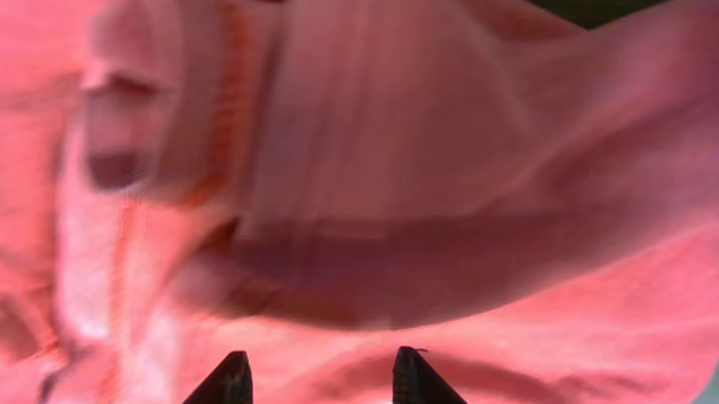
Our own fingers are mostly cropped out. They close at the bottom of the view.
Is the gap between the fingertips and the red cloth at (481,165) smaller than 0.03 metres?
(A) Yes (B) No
B
